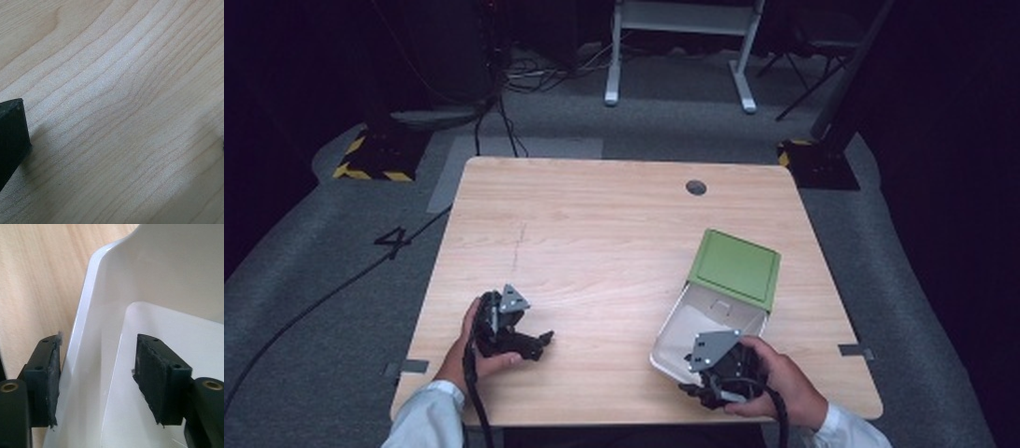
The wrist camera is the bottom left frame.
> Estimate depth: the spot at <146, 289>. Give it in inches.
It's 6.8 inches away.
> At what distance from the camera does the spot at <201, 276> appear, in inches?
5.4 inches.
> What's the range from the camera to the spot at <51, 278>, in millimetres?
It's roughly 170 millimetres from the lens.
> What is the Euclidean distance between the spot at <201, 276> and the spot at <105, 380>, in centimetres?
Roughly 9.9 centimetres in a straight line.
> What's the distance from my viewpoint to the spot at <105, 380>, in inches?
The depth is 6.5 inches.
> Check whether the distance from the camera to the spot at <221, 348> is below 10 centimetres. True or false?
False
